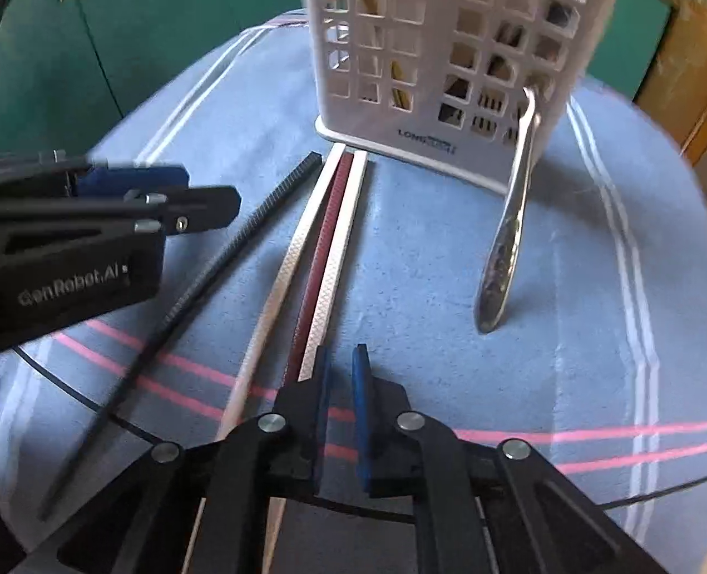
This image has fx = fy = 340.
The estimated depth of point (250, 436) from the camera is 0.073 m.
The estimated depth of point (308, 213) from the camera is 0.155 m.
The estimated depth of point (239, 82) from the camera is 0.215 m.
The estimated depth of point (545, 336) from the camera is 0.133 m.
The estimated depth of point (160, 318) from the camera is 0.128 m.
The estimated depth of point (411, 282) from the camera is 0.143 m.
